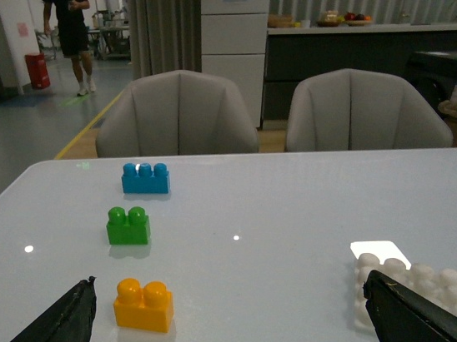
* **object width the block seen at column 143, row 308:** 0.07 m.
